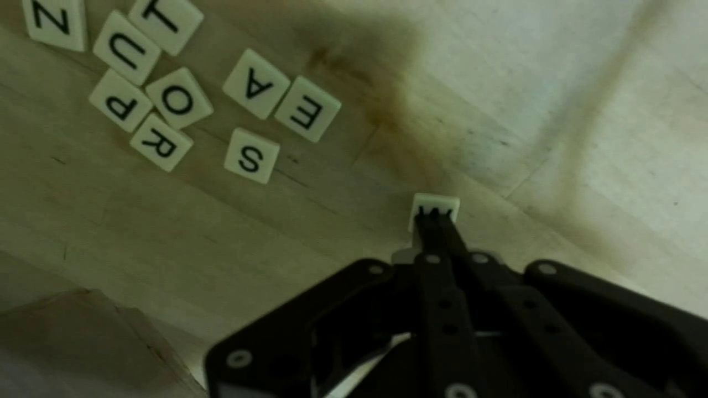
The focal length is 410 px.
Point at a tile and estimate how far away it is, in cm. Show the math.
Pixel: (256, 84)
Edges: (234, 68), (279, 101)
Apparent size = √((279 − 234)² + (101 − 68)²) = 56 px
Physical size ≈ 1.9 cm
Distance = focal length × physical size ÷ apparent size = 410 × 1.9 ÷ 56 = 13.9 cm
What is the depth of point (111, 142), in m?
0.167
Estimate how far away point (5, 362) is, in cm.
25.0
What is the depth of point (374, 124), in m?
0.154
